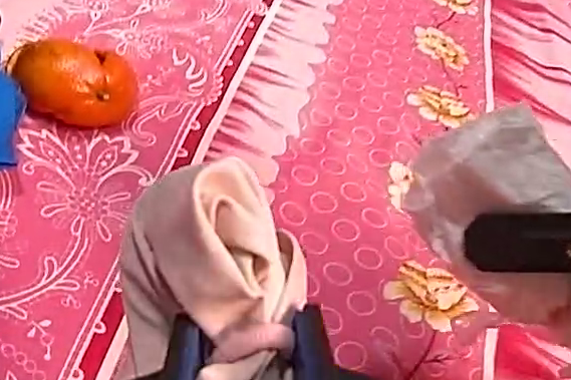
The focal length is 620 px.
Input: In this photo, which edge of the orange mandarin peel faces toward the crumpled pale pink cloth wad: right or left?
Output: Right.
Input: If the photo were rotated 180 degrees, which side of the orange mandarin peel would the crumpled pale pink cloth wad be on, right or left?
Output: Left.
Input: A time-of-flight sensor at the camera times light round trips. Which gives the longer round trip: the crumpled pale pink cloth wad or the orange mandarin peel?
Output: The orange mandarin peel.
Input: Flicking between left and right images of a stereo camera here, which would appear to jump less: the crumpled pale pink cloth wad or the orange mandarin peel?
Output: The orange mandarin peel.
